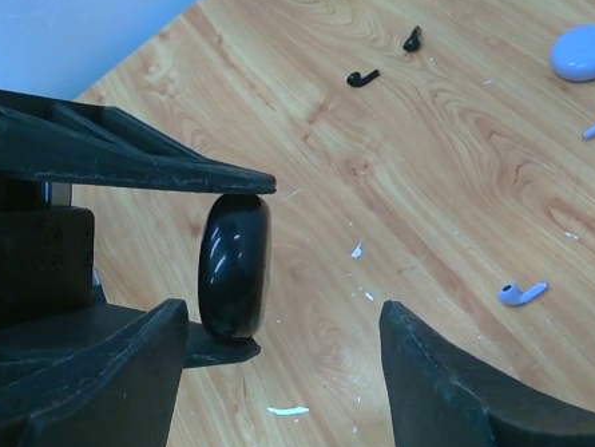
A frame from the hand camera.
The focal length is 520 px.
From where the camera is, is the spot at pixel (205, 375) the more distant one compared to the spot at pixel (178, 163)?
Yes

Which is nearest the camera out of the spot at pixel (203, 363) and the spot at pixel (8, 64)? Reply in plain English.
The nearer to the camera, of the spot at pixel (203, 363) and the spot at pixel (8, 64), is the spot at pixel (203, 363).

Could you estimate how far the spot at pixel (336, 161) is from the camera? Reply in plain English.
The range from the camera to the spot at pixel (336, 161) is 48.6 centimeters.

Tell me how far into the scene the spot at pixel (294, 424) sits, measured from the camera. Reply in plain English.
From the viewpoint of this photo, the spot at pixel (294, 424) is 37.9 centimeters away.

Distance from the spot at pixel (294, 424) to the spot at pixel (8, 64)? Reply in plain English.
The segment joining the spot at pixel (8, 64) and the spot at pixel (294, 424) has a length of 61.2 centimeters.

